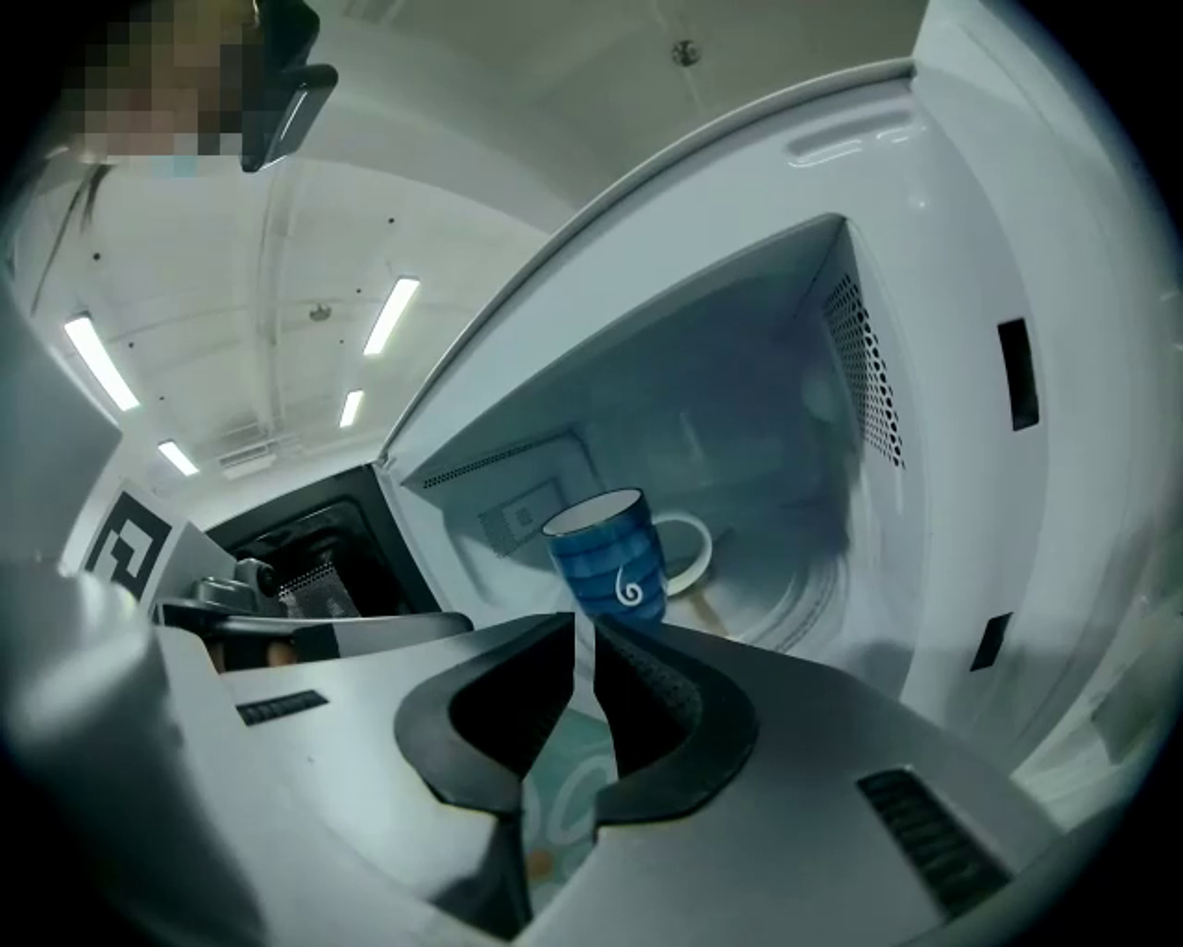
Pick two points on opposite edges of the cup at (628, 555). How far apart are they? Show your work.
Actual size ≈ 9.3 cm
Opposite edges: (569, 585), (700, 520)
Size in pixels = √((700 - 569)² + (585 - 520)²) = 146 px
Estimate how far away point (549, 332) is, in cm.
8.1
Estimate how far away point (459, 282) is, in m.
2.923
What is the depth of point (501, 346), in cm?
9.4
